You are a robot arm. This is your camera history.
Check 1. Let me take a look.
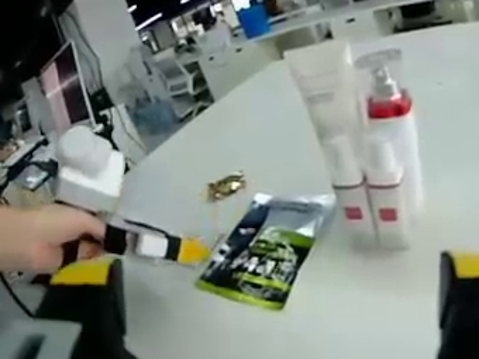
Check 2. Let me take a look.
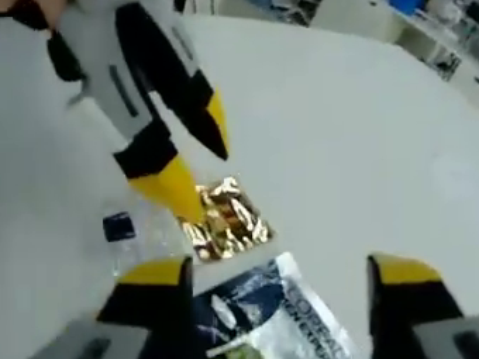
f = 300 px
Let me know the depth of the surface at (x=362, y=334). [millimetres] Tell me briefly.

Estimated at 188 millimetres.

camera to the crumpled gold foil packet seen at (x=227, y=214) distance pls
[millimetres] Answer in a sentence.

It's about 235 millimetres away.

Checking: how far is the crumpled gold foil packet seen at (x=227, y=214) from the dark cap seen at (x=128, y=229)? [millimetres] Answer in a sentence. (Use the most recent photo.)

It's about 78 millimetres.

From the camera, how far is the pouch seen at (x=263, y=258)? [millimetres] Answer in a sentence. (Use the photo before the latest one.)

Its depth is about 314 millimetres.

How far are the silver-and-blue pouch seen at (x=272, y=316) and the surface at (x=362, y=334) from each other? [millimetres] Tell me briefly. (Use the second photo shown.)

Roughly 73 millimetres in a straight line.

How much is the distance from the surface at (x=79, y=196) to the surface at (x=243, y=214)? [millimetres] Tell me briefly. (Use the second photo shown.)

~131 millimetres

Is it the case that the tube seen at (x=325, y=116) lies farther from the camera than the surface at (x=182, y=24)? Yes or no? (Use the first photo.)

no

